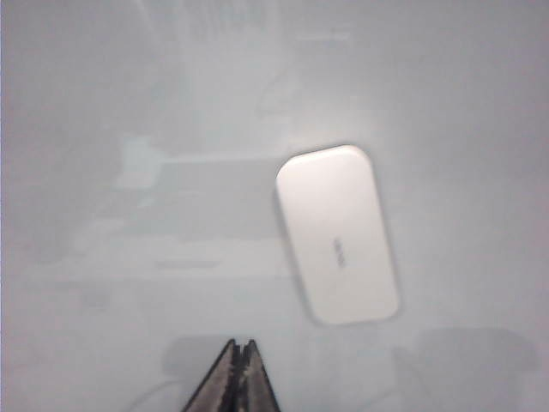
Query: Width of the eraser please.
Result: ~0.064 meters
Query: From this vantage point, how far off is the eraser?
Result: ~0.261 meters
